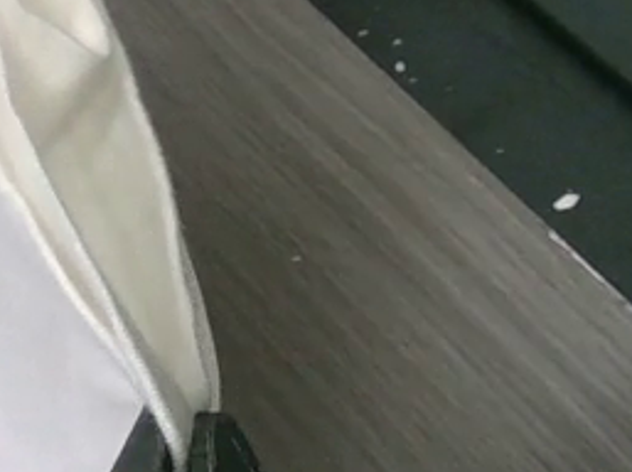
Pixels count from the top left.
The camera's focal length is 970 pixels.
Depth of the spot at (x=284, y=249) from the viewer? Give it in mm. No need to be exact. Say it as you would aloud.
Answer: Three hundred two millimetres.
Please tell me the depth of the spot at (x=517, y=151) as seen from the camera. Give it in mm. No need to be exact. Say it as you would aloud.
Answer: Two hundred eighty-five millimetres.
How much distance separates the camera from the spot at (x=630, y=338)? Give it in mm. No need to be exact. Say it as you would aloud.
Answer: Two hundred sixty-four millimetres.
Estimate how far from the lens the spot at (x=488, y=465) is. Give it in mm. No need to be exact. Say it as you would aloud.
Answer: Two hundred seventy-three millimetres.
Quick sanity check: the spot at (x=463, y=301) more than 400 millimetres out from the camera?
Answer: No.
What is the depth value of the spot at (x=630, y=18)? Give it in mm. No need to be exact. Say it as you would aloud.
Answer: Two hundred seventy-one millimetres.
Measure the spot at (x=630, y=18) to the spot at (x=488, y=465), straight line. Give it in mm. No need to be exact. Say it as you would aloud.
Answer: One hundred twenty-seven millimetres.
